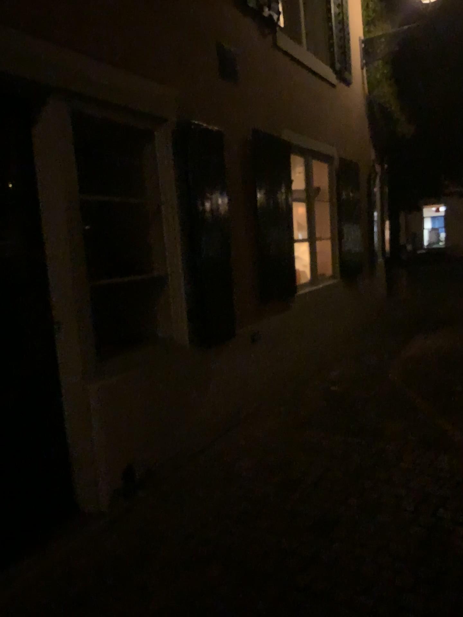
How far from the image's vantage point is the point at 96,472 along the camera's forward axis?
2.85m

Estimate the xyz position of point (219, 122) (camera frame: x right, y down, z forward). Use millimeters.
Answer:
(-84, -1365, 3969)

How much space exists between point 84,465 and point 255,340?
195 centimetres

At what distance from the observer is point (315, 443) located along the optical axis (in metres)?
3.59

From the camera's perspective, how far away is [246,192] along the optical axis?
14.1 ft

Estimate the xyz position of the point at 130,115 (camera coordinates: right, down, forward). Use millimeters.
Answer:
(-604, -1121, 3131)

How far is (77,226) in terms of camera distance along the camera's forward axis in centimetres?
278

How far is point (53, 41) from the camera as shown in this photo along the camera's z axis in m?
2.55

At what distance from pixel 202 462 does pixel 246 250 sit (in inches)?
69.1

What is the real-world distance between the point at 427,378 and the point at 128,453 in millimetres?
2955

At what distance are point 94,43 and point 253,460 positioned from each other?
265 centimetres

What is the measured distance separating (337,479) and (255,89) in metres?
3.32

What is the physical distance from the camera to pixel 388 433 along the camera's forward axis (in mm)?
3670

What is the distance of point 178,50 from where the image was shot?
3488 millimetres

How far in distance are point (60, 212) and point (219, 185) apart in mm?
1278

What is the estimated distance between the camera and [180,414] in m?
3.44

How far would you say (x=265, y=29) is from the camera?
16.1 ft

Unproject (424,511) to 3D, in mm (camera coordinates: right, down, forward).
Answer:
(1016, 1096, 2723)
